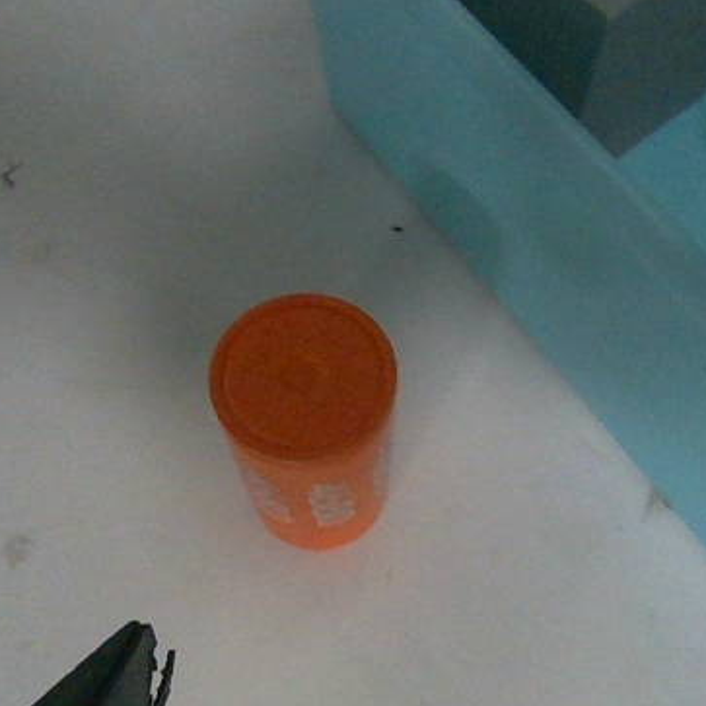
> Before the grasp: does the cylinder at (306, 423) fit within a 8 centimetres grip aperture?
yes
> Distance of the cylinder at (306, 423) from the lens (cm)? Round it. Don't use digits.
eighteen centimetres
